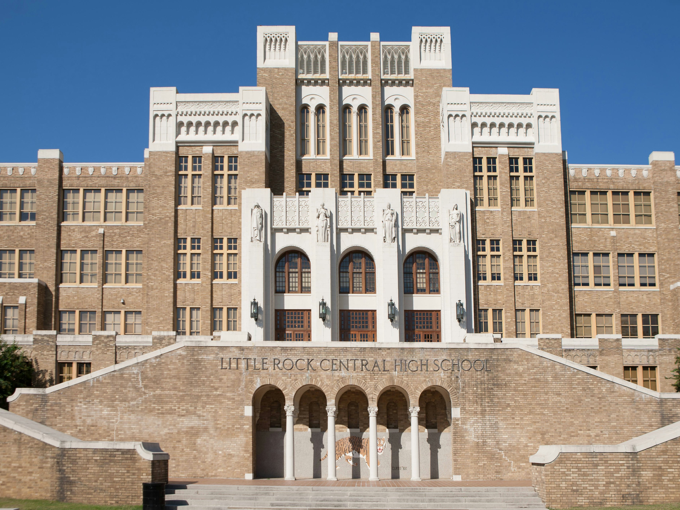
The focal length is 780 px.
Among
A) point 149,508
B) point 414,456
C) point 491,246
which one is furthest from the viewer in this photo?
point 491,246

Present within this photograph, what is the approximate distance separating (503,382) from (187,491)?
48.5ft

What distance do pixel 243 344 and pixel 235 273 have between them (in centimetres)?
1046

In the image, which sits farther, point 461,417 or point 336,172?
point 336,172

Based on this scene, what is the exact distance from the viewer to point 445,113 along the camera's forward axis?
154 feet

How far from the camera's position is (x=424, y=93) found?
161 feet

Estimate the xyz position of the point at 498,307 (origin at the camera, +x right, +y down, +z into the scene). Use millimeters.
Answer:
(9222, 3071, 45322)

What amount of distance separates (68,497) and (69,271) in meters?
22.0

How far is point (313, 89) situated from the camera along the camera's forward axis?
49.4 metres

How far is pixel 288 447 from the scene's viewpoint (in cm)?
3499

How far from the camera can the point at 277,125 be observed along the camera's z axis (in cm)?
4848

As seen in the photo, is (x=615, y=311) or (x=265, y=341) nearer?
(x=265, y=341)

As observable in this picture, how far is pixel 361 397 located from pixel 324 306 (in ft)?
18.3

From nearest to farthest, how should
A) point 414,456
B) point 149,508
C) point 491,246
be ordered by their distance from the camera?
point 149,508
point 414,456
point 491,246

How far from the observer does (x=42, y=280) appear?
153ft

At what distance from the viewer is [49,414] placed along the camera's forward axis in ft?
113

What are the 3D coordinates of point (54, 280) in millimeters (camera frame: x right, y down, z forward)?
(-16978, 1498, 46660)

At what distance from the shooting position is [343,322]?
42188 millimetres

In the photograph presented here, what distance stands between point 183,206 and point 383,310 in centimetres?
1383

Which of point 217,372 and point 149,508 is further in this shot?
point 217,372

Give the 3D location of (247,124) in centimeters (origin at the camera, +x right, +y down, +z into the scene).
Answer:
(-551, -779, 4658)

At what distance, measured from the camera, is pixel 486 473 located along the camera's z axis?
1363 inches

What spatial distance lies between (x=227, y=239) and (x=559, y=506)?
25009 millimetres
